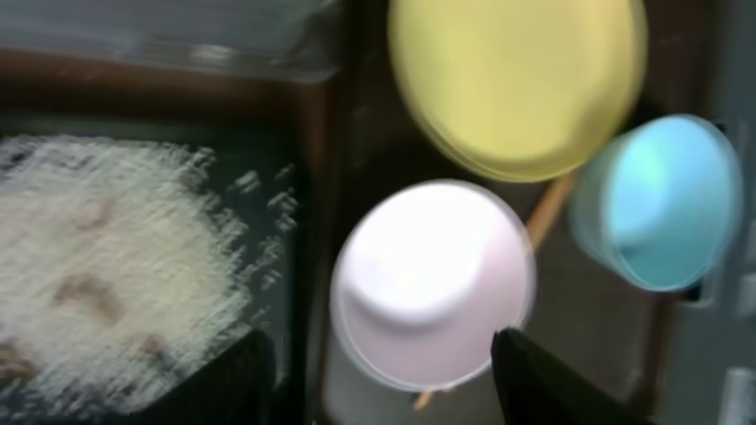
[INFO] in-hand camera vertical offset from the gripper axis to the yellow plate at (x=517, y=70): 4.4 centimetres up
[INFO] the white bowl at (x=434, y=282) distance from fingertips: 17.3 centimetres
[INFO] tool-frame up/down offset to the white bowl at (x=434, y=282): 8.6 centimetres down
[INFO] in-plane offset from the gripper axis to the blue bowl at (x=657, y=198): 22.2 centimetres to the right and 5.2 centimetres down
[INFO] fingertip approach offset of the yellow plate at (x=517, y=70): 21.5 centimetres
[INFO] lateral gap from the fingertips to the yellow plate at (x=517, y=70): 9.6 centimetres to the right
